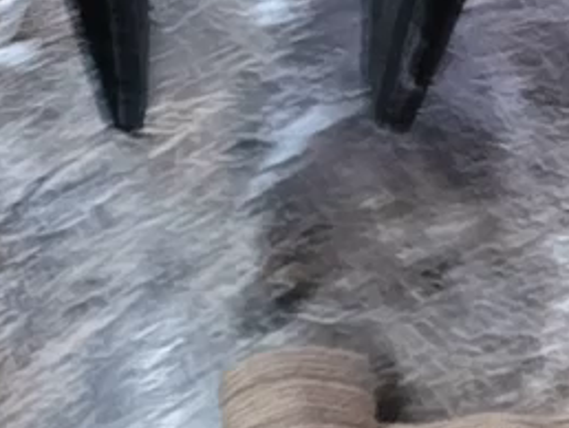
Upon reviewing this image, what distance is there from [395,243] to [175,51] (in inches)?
3.14

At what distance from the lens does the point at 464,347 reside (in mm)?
122

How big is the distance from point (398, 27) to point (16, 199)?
101mm

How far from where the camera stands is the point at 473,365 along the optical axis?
0.393 ft

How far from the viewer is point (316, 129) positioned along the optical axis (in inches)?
6.16

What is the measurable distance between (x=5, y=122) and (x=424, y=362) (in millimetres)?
122

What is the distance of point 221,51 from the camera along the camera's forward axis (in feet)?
0.582

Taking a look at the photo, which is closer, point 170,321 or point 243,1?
point 170,321

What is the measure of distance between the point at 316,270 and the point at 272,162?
0.093 feet

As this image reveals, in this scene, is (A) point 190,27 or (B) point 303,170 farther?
(A) point 190,27

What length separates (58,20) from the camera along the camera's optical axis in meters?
0.203

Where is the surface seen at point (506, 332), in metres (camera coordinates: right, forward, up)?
(0.037, 0.122, -0.020)

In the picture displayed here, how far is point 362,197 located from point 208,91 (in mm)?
48

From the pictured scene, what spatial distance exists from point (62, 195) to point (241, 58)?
5.2cm

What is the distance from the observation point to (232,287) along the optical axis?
0.139 m

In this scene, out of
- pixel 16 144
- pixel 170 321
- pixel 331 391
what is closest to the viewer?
pixel 331 391

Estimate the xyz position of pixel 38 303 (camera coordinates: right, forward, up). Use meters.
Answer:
(-0.050, 0.147, -0.018)

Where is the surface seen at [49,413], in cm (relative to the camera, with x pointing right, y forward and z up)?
(-4.4, 13.2, -3.7)

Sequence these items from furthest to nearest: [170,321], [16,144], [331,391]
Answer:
1. [16,144]
2. [170,321]
3. [331,391]

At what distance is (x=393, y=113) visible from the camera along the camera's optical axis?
0.376 ft

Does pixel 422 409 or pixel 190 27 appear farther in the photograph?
pixel 190 27

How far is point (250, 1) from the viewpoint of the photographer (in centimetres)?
18.6

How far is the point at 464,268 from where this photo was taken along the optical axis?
0.131m
